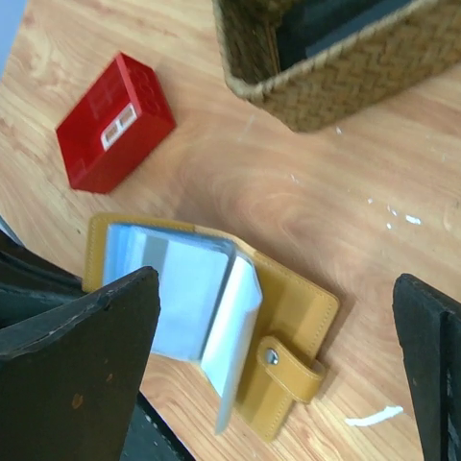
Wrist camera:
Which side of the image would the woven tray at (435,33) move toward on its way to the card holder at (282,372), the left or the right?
left
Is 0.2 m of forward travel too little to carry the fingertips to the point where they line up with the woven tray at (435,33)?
nope
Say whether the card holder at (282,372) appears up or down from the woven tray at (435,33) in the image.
down
